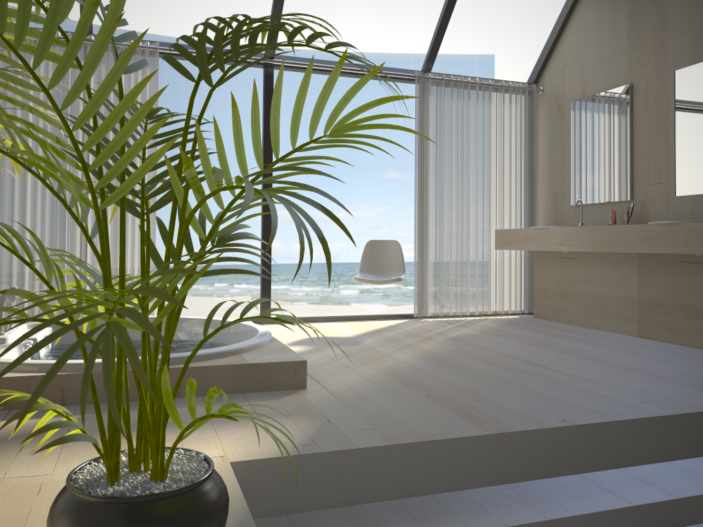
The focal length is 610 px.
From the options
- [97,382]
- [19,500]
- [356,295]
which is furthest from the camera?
[356,295]

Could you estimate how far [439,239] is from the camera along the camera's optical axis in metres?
5.25

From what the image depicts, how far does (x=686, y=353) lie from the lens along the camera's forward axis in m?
3.72

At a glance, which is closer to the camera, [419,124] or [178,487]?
[178,487]

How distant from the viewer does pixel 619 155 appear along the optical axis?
4591 millimetres

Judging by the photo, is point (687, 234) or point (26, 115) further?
point (26, 115)

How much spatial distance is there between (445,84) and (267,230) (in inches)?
78.7

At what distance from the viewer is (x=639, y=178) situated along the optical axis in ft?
14.6

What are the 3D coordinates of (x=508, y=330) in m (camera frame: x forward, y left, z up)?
(4.64, -1.18, -0.50)

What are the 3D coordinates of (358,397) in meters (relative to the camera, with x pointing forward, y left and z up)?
(2.58, -0.03, -0.55)

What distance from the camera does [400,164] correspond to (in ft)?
50.8

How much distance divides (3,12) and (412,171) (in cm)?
1501

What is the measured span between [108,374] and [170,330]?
288 millimetres

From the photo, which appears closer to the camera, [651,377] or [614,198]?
[651,377]

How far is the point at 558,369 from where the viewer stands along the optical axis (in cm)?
319

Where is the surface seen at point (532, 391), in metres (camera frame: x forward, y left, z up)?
(2.71, -0.79, -0.56)

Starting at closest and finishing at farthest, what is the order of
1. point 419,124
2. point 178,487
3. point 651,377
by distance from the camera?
1. point 178,487
2. point 651,377
3. point 419,124

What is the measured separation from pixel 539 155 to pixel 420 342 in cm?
250

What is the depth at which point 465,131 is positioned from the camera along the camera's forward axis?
5293 mm

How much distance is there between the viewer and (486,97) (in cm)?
534

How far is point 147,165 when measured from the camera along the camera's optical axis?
0.97 metres

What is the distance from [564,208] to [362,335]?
7.26ft

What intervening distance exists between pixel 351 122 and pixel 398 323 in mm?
4031
